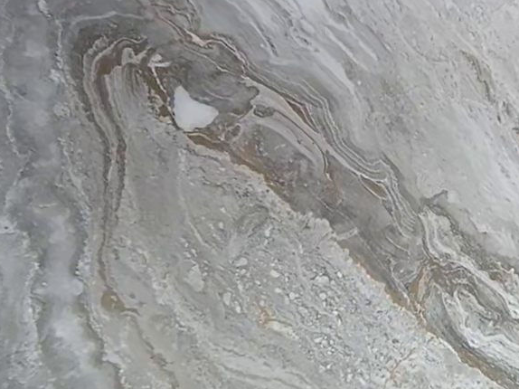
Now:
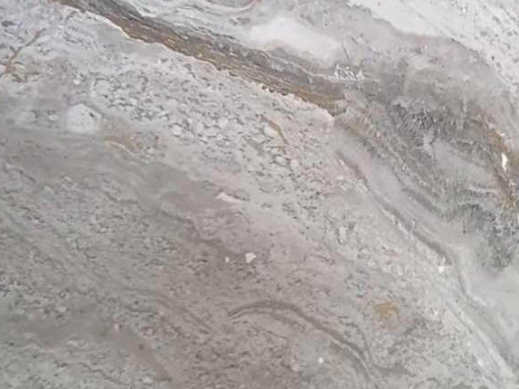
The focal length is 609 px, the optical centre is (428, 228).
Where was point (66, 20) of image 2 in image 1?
[427, 343]
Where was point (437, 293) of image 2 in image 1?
out of view
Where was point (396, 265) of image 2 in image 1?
out of view
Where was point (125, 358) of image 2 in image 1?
out of view
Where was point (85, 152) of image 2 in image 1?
out of view
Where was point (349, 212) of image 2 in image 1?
out of view
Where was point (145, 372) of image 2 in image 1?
out of view
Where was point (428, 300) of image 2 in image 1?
out of view
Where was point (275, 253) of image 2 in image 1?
out of view
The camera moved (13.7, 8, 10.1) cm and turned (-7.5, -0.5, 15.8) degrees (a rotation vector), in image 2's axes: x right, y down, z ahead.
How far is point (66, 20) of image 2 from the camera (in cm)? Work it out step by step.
Same point in image 1: (427, 343)
Lens distortion: small, but non-square pixels can throw off triangulation
Depth: about 21.1 cm
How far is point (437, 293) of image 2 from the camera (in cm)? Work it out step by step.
Same point in image 1: out of view, so can't triangulate
Depth: about 23.1 cm
